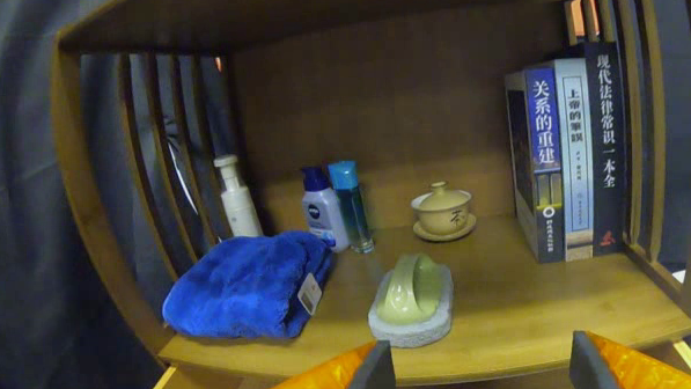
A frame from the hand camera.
Let me know the depth of pixel x=418, y=156. [inches] A rough figure will do.
=> 23 inches
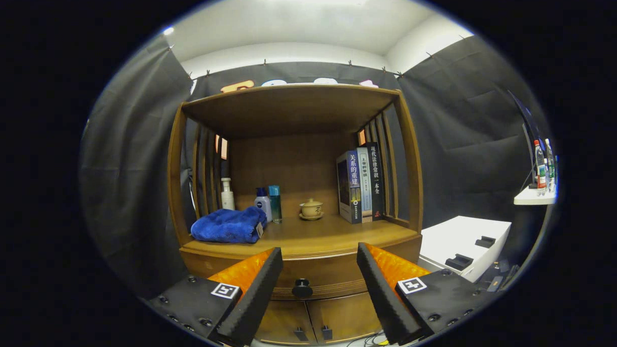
Let me know the depth of the folded blue towel at x=228, y=225. [inches] A rough figure will do.
=> 13 inches
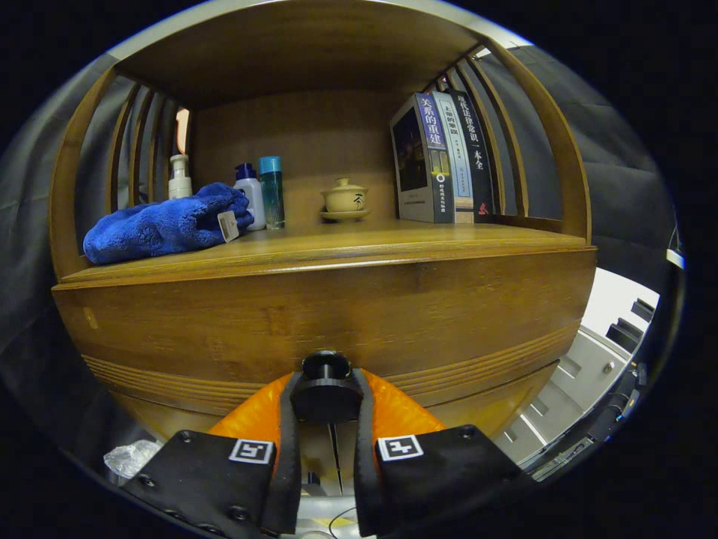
Let me know the depth of pixel x=226, y=380. [inches] A rough figure will do.
=> 5 inches
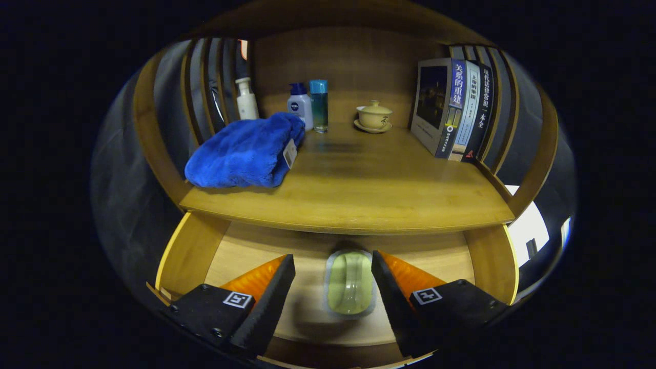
Let me know the depth of the folded blue towel at x=246, y=150. [inches] A rough figure will do.
=> 7 inches
